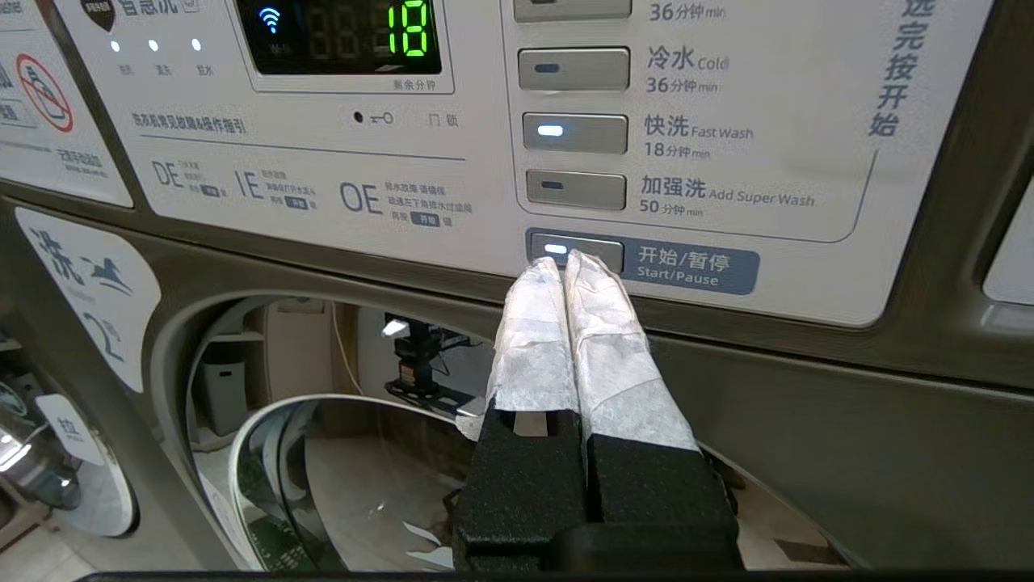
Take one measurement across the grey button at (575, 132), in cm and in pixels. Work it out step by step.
True size: about 3.0 cm
Endpoints: (523, 131), (626, 134)
Size in pixels = sqrt((626 - 523)^2 + (134 - 131)^2) = 103 px
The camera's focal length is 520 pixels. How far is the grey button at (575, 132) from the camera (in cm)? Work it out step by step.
Distance = focal length * true size / size in pixels = 520 * 3.0 / 103 = 15.1 cm
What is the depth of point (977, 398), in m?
0.142
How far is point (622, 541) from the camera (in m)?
0.065
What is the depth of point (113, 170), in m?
0.249
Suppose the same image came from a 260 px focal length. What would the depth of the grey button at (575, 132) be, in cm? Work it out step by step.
Distance = focal length * true size / size in pixels = 260 * 3.0 / 103 = 7.6 cm
